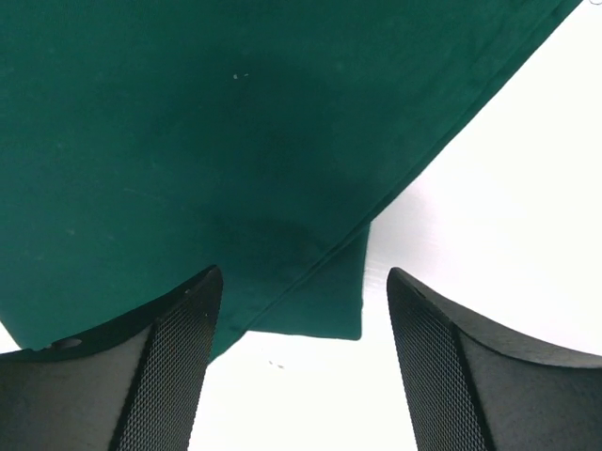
1. distance camera the drape seen at (188, 122)
186mm
2. distance camera pixel (298, 161)
187mm
3. distance camera pixel (142, 84)
180mm
4. distance camera pixel (293, 222)
205mm
